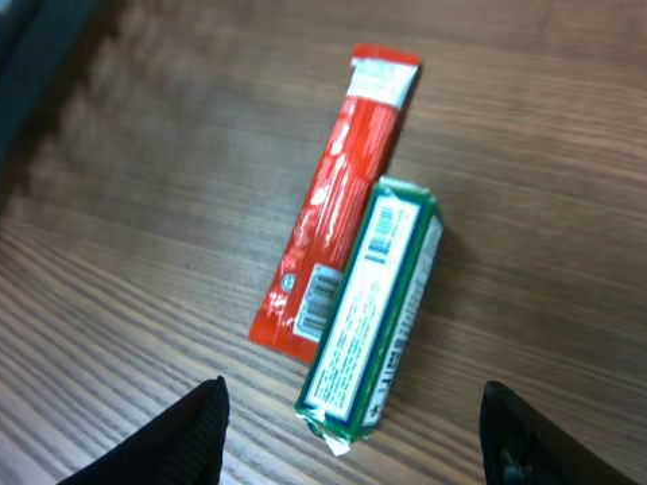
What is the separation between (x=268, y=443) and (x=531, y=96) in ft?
0.650

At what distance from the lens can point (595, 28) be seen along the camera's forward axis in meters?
0.195

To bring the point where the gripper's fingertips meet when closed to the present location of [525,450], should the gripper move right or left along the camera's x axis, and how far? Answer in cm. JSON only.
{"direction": "right", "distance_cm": 2.6}

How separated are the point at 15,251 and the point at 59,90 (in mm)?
108

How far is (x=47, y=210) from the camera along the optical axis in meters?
0.272

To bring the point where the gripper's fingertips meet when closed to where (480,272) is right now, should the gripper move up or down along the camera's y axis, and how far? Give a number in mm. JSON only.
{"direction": "up", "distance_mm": 22}

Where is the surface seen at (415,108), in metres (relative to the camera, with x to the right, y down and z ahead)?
(0.046, -0.066, 0.213)

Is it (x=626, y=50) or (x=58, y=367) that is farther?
(x=58, y=367)

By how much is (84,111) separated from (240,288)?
16.7 centimetres

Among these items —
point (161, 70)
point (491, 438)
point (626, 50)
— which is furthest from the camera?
point (161, 70)

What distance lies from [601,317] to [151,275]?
21.2cm

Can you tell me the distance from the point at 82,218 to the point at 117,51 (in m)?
0.114

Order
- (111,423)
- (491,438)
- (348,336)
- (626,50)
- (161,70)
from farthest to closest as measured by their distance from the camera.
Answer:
(161,70)
(111,423)
(626,50)
(348,336)
(491,438)

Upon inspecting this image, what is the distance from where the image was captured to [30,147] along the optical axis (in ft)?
0.954

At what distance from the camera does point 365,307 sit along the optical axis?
0.162 metres

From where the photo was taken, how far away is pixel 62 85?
297 millimetres

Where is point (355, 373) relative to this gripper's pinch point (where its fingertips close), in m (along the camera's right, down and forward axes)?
(0.005, 0.013, 0.063)

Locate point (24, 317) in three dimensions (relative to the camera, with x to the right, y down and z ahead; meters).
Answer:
(-0.167, 0.042, 0.256)

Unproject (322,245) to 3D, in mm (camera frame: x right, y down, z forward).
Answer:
(0, 1, 198)

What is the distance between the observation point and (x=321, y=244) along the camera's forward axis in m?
0.198

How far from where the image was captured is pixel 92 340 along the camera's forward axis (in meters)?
0.238

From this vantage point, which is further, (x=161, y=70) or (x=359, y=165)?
(x=161, y=70)

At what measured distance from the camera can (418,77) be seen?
21.7cm

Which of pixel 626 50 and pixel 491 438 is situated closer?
pixel 491 438

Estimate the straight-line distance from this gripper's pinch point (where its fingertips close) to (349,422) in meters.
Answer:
0.066

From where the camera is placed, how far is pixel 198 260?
0.229m

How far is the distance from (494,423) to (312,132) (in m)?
0.176
